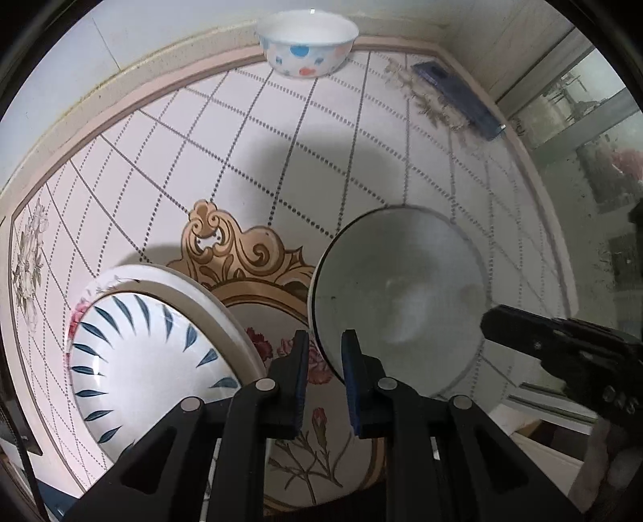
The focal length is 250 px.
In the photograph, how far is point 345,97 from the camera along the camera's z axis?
0.231m

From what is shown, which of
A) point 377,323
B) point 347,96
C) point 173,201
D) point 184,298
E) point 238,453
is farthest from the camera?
point 347,96

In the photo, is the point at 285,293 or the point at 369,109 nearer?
the point at 285,293

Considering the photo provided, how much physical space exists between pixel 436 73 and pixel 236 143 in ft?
1.035

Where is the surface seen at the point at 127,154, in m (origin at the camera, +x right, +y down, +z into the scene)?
(-0.226, -0.136, 0.192)

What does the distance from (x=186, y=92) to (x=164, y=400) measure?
33.9 cm

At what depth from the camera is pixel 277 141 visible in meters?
0.213

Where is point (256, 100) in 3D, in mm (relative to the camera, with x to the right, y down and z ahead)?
(-74, -190, 217)

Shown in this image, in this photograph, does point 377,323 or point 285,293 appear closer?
point 377,323

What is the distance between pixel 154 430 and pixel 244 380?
0.095 m

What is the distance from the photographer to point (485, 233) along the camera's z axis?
23.1 cm

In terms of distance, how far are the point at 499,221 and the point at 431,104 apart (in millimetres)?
175

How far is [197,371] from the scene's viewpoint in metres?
0.157

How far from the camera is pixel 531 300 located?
0.758 feet

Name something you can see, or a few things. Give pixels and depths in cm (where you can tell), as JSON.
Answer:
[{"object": "polka-dot bowl", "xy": [307, 40]}, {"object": "patterned table", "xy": [281, 160], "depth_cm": 21.1}, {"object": "glass door", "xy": [582, 120]}, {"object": "blue-leaf dish", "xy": [140, 361], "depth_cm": 15.7}, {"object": "larger floral plate", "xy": [188, 277]}, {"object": "blue phone", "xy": [458, 96], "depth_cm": 25.3}]

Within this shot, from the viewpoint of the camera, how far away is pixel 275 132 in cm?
21.4

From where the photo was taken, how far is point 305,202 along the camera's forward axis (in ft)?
0.684

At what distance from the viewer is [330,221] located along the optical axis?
20.9cm
